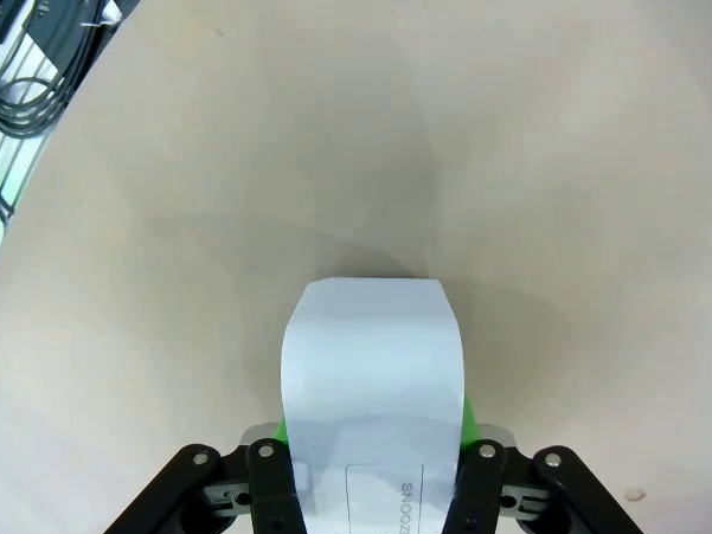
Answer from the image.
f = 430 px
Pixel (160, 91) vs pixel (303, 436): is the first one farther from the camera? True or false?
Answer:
True
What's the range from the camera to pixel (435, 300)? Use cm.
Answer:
11.9 centimeters
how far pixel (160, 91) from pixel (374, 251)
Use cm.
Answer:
11.4 centimeters
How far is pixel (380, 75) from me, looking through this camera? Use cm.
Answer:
15.0 centimeters
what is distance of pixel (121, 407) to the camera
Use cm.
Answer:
20.5 centimeters
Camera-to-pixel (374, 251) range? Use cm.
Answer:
16.7 centimeters
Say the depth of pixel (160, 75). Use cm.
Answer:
15.8 centimeters
